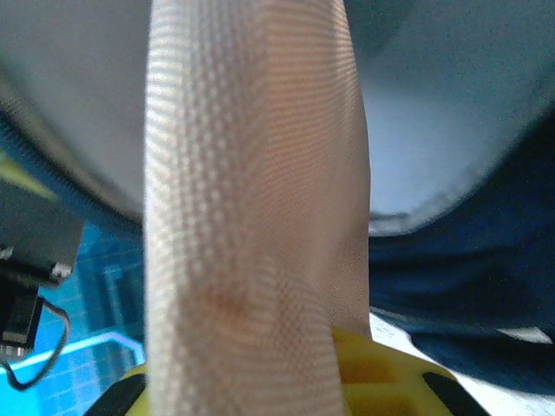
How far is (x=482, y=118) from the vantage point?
0.115m

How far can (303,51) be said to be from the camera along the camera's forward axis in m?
0.063

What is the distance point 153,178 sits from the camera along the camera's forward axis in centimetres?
5.0

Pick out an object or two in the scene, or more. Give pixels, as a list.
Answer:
- peach woven band (252, 217)

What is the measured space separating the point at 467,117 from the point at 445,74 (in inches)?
0.67

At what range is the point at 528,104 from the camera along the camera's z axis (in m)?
0.105

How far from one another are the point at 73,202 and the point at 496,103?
0.156 m

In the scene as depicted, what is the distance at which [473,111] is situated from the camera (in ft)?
0.381

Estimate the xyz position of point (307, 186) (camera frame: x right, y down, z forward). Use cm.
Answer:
(0.6, -0.5, 7.3)

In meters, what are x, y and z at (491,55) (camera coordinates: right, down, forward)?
(0.066, -0.048, 0.104)

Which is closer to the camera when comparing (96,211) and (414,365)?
(414,365)

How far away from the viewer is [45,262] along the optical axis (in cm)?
15.2

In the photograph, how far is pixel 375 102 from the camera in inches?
5.33

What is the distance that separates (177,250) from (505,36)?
112 millimetres

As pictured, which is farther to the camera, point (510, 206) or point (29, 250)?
point (29, 250)

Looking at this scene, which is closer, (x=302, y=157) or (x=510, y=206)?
(x=302, y=157)

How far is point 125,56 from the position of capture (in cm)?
11.4

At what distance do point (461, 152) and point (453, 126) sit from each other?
1.1cm
